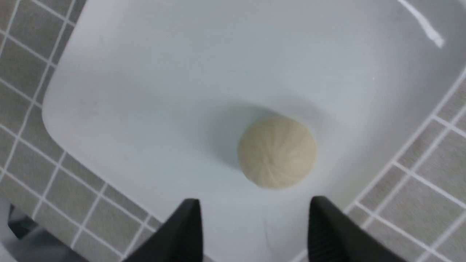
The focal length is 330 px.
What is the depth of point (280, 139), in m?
0.208
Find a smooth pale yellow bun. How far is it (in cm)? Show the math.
Pixel: (277, 148)
Endpoints: (240, 165), (314, 140)
Apparent size = sqrt((314 - 240)**2 + (165 - 140)**2) = 78 px
Real size ~ 5.1 cm
Depth = focal length * real size / apparent size = 330 * 5.1 / 78 = 21.6 cm
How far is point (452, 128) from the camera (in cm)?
21.7
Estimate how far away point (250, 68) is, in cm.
23.7
